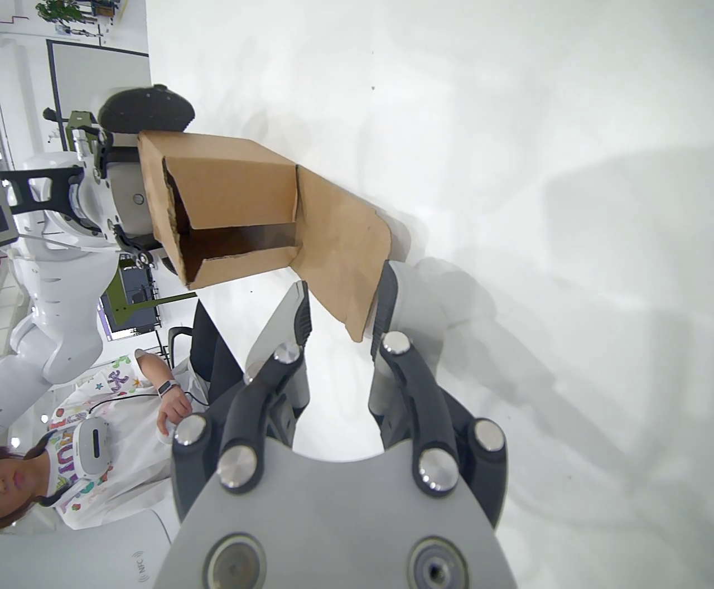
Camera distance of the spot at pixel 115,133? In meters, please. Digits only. 0.17
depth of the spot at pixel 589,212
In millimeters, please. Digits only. 72
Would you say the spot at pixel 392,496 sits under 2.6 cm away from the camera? No.
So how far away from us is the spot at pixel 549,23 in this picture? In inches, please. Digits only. 3
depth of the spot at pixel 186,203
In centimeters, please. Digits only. 14
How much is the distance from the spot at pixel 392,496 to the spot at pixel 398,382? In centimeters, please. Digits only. 3
